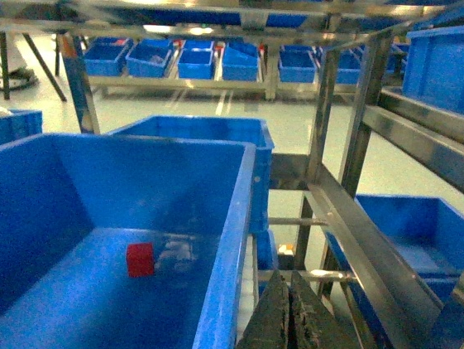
### Measure how far the large blue plastic bin @ x=76, y=327 is from the gripper's fingertips. Give it in cm. A rough figure will do. Digits only.
39

### Say the depth of the matte red magnetic block @ x=141, y=259. Give it in cm. A rough figure will do. Digits only.
47

### Is it a move to the right to line the TCP up with the matte red magnetic block @ x=141, y=259? Yes or no?
No

